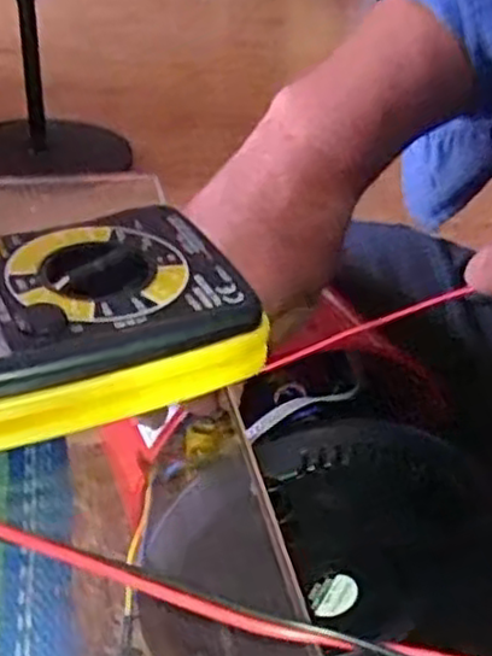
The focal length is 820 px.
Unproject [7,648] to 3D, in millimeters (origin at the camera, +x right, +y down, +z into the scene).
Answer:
(-49, 66, 167)

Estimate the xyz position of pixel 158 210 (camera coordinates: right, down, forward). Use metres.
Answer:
(-0.027, -0.036, 0.252)

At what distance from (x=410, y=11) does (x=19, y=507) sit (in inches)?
12.61

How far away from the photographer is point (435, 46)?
398mm

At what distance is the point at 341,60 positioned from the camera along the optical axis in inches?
16.33

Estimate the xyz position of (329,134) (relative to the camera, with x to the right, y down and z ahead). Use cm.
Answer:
(4.0, -9.2, 39.3)

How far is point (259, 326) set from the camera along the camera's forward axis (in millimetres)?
218

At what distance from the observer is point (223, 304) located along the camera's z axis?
0.214 meters

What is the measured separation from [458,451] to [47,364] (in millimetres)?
272

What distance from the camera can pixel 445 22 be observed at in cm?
39.9

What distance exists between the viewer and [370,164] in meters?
0.404

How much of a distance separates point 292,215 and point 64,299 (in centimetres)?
18.6

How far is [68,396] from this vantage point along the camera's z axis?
194 mm

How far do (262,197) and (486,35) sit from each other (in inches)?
5.25

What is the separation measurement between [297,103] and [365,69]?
3.7 cm

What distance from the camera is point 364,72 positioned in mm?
402

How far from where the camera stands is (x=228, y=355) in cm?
21.5
